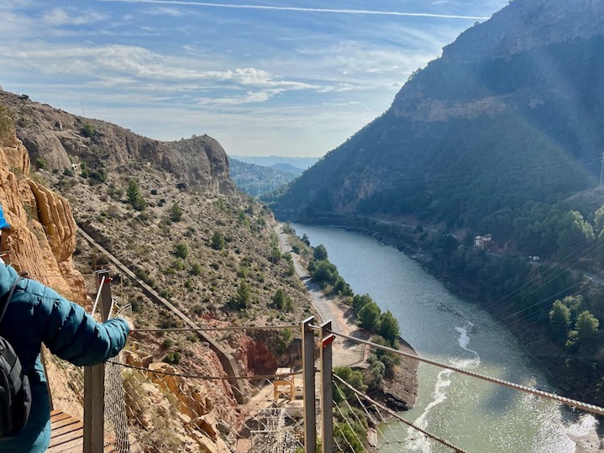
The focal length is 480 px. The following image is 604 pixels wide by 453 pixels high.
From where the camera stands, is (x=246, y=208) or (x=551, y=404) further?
(x=246, y=208)

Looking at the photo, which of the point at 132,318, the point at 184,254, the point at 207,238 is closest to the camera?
the point at 132,318

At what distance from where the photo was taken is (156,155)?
123ft

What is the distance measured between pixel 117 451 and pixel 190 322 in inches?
585

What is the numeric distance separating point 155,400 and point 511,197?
161 feet

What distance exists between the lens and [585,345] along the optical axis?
78.6 ft

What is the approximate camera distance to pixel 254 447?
1334 cm

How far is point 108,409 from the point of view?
3757mm

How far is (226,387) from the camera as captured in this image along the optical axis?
17.0 m

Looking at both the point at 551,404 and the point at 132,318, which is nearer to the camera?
the point at 132,318

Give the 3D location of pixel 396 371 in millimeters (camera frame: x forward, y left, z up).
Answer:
(23789, -4662, -7202)

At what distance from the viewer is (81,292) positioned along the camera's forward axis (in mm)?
8592

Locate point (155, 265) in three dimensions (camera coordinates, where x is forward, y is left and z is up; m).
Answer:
(20.91, 6.31, -1.67)

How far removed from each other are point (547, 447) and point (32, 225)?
18770 millimetres

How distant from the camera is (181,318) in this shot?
1812 centimetres

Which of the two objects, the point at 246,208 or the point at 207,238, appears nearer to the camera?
the point at 207,238

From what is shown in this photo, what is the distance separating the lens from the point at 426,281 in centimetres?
4236

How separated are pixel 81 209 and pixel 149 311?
6645 millimetres

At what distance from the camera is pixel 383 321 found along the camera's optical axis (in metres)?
27.8

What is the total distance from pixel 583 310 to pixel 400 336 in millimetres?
10234

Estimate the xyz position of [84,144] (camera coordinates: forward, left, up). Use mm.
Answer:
(29314, 13102, 4901)

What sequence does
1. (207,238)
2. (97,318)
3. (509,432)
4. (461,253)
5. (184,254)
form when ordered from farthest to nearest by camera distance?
1. (461,253)
2. (207,238)
3. (184,254)
4. (509,432)
5. (97,318)

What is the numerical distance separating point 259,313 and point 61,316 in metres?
20.9
